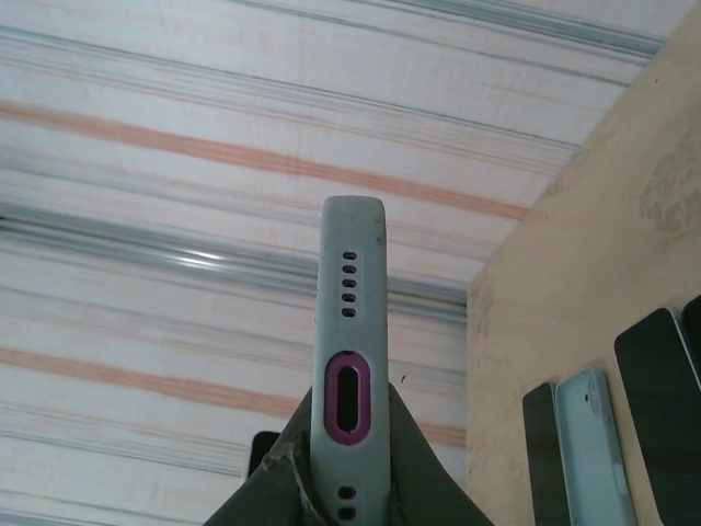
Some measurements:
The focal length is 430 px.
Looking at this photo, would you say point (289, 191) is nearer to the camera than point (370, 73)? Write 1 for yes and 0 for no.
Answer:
0
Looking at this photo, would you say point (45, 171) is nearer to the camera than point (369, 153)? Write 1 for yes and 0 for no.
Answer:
0
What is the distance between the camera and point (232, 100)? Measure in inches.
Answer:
21.4 in
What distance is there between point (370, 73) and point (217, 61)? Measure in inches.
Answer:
7.1 in
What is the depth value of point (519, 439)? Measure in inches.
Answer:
20.8 in
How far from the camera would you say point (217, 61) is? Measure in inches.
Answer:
19.7 in
